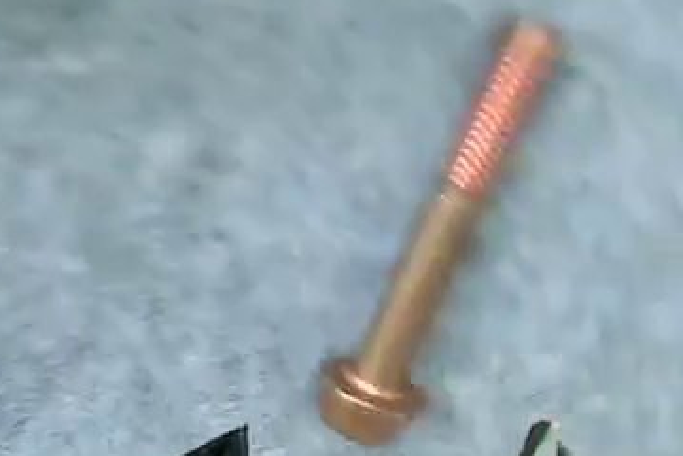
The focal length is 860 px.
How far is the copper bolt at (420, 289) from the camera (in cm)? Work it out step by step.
Actual size: about 7.8 cm
Endpoints: (348, 435), (551, 29)
Size in the image = sqrt((551 - 348)^2 + (435 - 29)^2) = 454 px
Distance from the camera = focal length * actual size / size in the image = 860 * 7.8 / 454 = 14.8 cm
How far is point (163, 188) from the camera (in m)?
0.140
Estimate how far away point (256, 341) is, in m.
0.154
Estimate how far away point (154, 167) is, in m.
0.138
